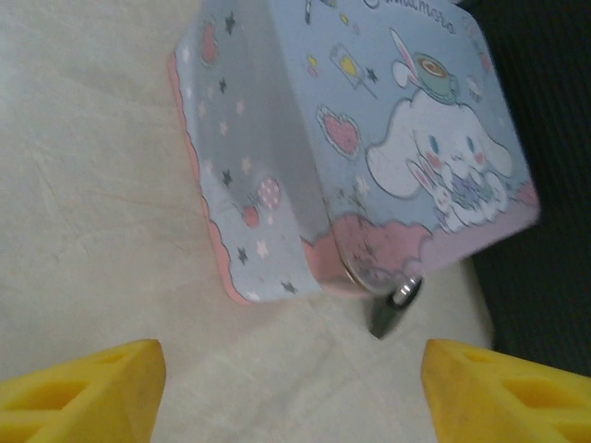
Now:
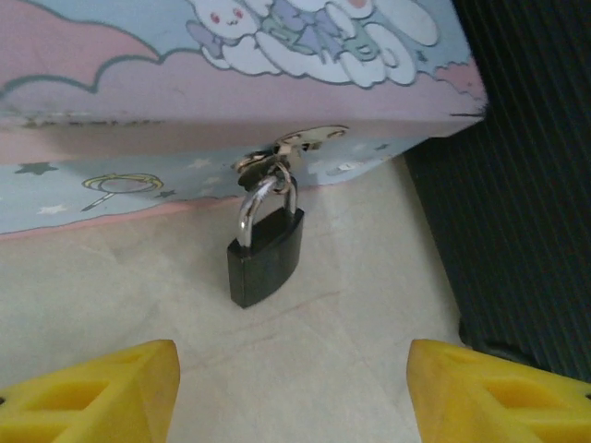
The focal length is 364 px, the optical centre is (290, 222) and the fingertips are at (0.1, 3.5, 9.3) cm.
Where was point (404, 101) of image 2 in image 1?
[505, 223]
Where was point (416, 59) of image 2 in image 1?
[506, 190]
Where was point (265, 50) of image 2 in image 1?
[456, 213]
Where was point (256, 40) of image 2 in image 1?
[453, 208]
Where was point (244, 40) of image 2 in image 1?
[450, 210]
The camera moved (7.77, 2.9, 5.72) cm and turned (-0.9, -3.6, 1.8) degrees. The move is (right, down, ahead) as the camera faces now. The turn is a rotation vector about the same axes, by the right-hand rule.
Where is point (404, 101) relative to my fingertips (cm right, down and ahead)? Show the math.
Same point in image 1: (505, 223)
Lens distortion: small
Corrected for the turn = (505, 223) rotated by (0.9, 3.6, -1.8) degrees = (537, 210)
Parallax in x = 537 − 404 = 133 px
Pixels from centre = 537 − 290 = 247 px
Depth = (focal length × move right − pixels from centre × move ahead) ÷ parallax = (364 × 7.77 − 247 × 5.72) ÷ 133 = (2828.28 − 1412.84) ÷ 133 = 1415.44 ÷ 133 = 10.6 cm
Right of the camera = (x − centre x) × depth ÷ focal length = (404 − 290) × 10.6 ÷ 364 = 3.3 cm
Down from the camera = (y − centre y) × depth ÷ focal length = (101 − 222) × 10.6 ÷ 364 = -3.5 cm
From the fingertips = (right, down, depth) − fingertips = (3.3, -3.5, 10.6) − (0.1, 3.5, 9.3) = (3.2, -7.0, 1.3) cm
Between the fingers? no
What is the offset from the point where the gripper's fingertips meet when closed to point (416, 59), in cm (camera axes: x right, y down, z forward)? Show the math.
Same point in image 1: (506, 190)
Lens distortion: small
Corrected for the turn = (506, 190) rotated by (0.9, 3.6, -1.8) degrees = (537, 175)
Parallax in x = 537 − 416 = 121 px
Pixels from centre = 537 − 290 = 247 px
Depth = (focal length × move right − pixels from centre × move ahead) ÷ parallax = (364 × 7.77 − 247 × 5.72) ÷ 121 = (2828.28 − 1412.84) ÷ 121 = 1415.44 ÷ 121 = 11.7 cm
Right of the camera = (x − centre x) × depth ÷ focal length = (416 − 290) × 11.7 ÷ 364 = 4.0 cm
Down from the camera = (y − centre y) × depth ÷ focal length = (59 − 222) × 11.7 ÷ 364 = -5.2 cm
From the fingertips = (right, down, depth) − fingertips = (4.0, -5.2, 11.7) − (0.1, 3.5, 9.3) = (3.9, -8.7, 2.4) cm
Between the fingers? no
